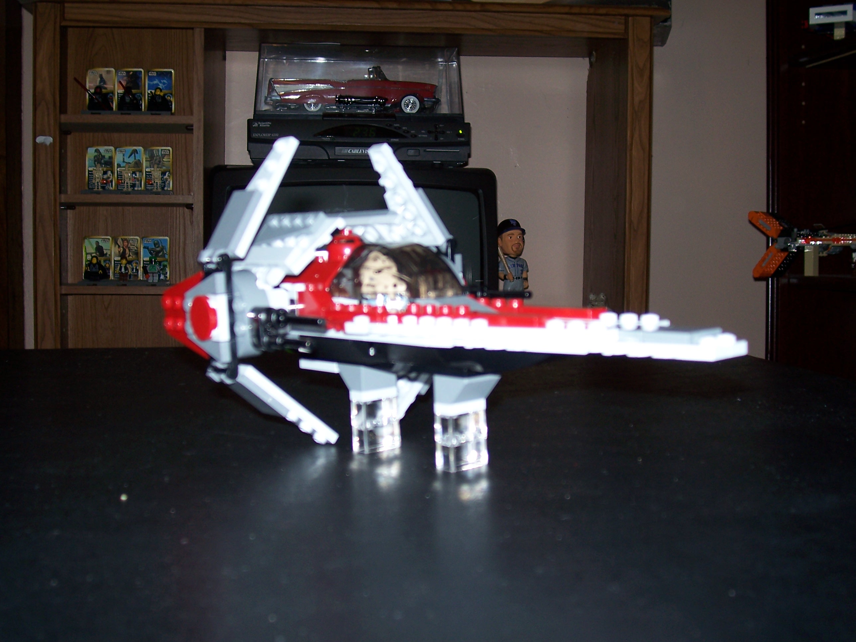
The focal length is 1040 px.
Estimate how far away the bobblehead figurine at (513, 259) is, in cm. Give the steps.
Opposite edges: (511, 218), (513, 291)
Actual span ≈ 12.0 cm
Span in pixels = √((513 - 511)² + (291 - 218)²) = 73 px
Depth = focal length × actual span / span in pixels = 1040 × 12.0 / 73 = 171.0 cm
